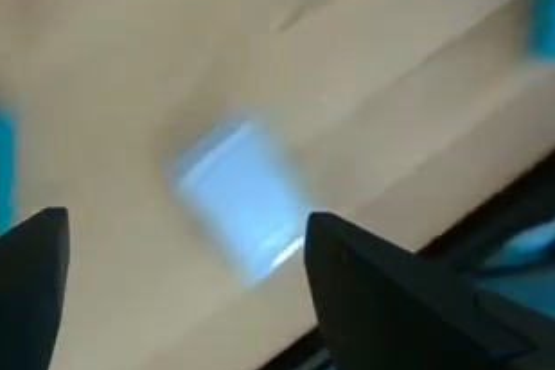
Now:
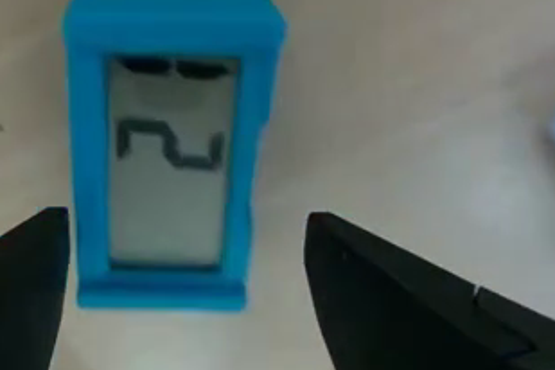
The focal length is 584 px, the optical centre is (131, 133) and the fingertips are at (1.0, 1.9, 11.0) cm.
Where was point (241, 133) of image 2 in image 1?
out of view
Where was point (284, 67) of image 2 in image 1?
[24, 143]
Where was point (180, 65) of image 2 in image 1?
out of view
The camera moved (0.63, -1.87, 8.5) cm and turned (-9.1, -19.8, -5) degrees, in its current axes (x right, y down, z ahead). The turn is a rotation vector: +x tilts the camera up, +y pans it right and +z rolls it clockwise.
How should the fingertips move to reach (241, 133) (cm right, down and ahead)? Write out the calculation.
Same point in image 1: out of view, so can't triangulate
Estimated depth ≈ 10.1 cm
Right of the camera = (x - centre x) × depth / focal length = (241 - 131) × 10.1 / 584 = 1.9 cm
Down from the camera = (y - centre y) × depth / focal length = (133 - 133) × 10.1 / 584 = 0.0 cm
From the fingertips = (right, down, depth) - fingertips = (1.9, 0.0, 10.1) - (1.0, 1.9, 11.0) = (0.9, -1.9, -0.9) cm
Is that point where the fingertips would close? no
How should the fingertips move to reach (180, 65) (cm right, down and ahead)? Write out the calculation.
Same point in image 1: out of view, so can't triangulate
Estimated depth ≈ 9.6 cm
Right of the camera = (x - centre x) × depth / focal length = (180 - 131) × 9.6 / 584 = 0.8 cm
Down from the camera = (y - centre y) × depth / focal length = (65 - 133) × 9.6 / 584 = -1.1 cm
From the fingertips = (right, down, depth) - fingertips = (0.8, -1.1, 9.6) - (1.0, 1.9, 11.0) = (-0.2, -3.0, -1.4) cm
Is that point where the fingertips would close? no
